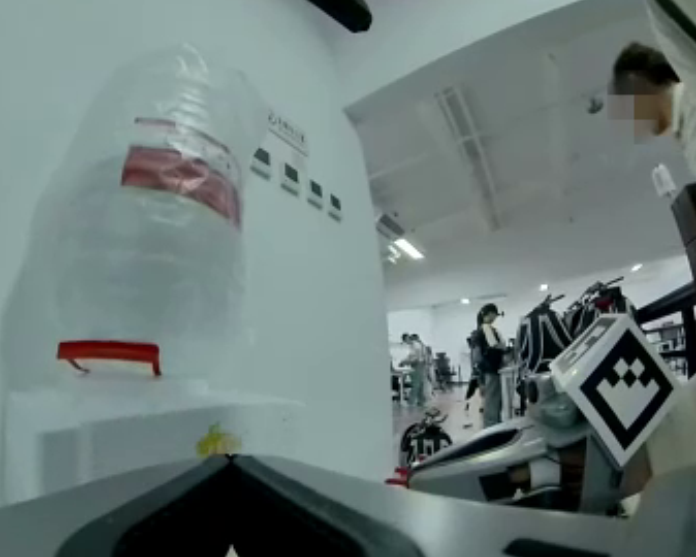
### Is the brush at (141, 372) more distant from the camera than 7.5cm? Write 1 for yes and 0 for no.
Not found.

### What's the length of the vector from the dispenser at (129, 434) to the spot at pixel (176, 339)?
Roughly 12.3cm.

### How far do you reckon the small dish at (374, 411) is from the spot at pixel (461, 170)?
No small dish visible.

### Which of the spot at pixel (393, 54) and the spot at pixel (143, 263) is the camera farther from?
The spot at pixel (393, 54).

